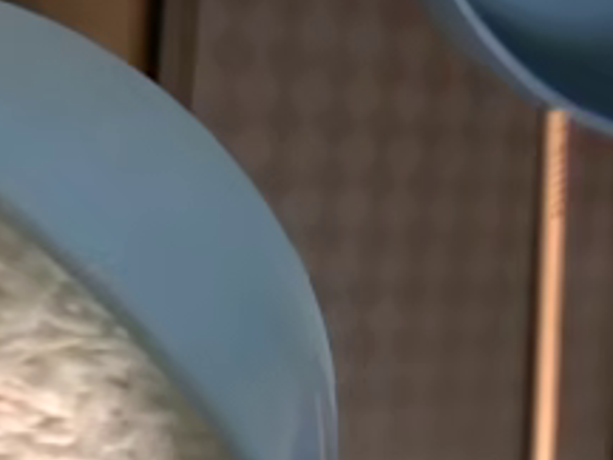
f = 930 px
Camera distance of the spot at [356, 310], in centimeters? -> Close to 30.0 cm.
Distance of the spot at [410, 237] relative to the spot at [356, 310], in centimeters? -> Roughly 3.0 cm in a straight line.
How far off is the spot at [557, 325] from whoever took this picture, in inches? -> Around 13.3 in.
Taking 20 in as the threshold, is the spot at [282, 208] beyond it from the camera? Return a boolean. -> False
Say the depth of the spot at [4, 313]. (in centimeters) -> Depth: 11.5 cm.
